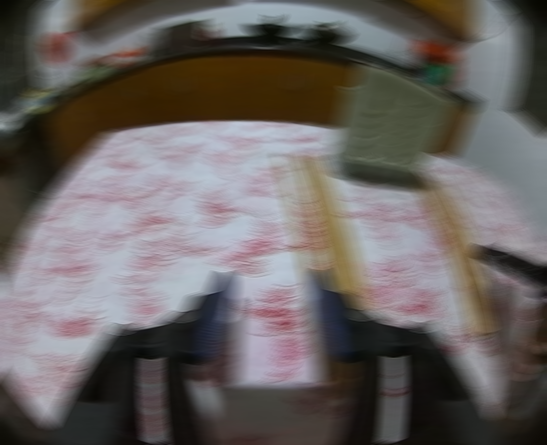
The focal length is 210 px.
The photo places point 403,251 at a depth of 18cm.
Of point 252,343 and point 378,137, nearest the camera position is point 252,343.
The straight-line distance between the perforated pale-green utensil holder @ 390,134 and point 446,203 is 14cm.
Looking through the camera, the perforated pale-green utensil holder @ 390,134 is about 20cm away.
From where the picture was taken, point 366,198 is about 23cm away.
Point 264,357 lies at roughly 12cm from the camera.
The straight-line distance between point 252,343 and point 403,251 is 16cm.
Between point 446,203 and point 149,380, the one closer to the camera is point 149,380.
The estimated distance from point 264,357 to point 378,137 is 25cm.
